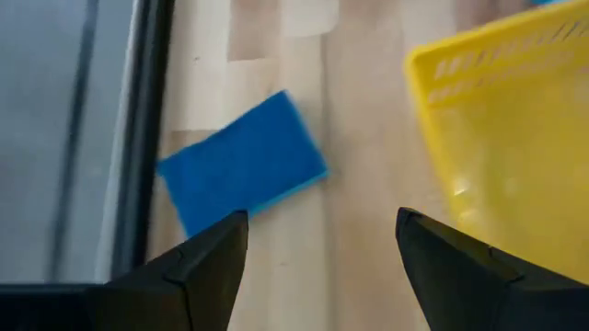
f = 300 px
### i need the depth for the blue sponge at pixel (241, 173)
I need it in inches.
7.4 inches

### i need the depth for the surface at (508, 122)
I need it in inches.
6.9 inches

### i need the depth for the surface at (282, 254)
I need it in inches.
7.5 inches

